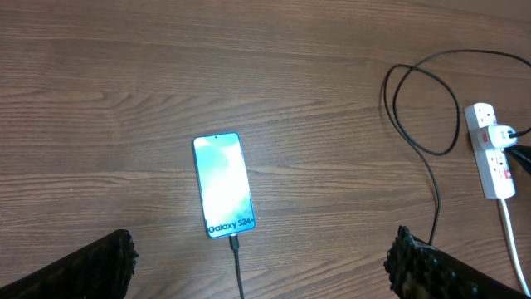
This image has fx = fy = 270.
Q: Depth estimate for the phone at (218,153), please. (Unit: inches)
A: Looks like 17 inches.
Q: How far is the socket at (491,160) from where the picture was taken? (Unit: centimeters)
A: The camera is 56 centimeters from the socket at (491,160).
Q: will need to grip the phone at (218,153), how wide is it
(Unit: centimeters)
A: 8 centimeters, roughly.
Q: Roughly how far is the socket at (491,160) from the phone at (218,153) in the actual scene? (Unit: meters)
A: approx 0.57 meters
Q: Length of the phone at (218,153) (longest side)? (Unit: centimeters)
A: I'd say 16 centimeters.
